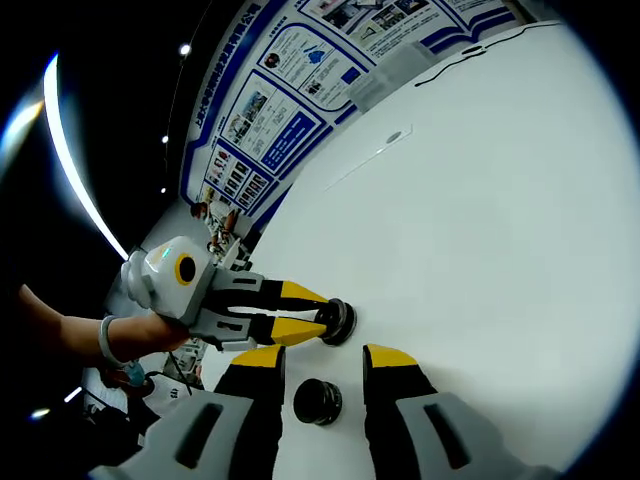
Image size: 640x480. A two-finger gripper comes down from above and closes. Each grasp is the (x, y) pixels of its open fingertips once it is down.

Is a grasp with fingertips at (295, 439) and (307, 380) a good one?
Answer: No

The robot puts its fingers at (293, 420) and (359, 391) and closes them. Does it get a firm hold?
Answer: Yes

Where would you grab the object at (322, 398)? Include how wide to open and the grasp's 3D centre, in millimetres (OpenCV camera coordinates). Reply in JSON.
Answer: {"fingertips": [[314, 435], [328, 370]], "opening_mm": 64, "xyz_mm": [-2, 131, 144]}

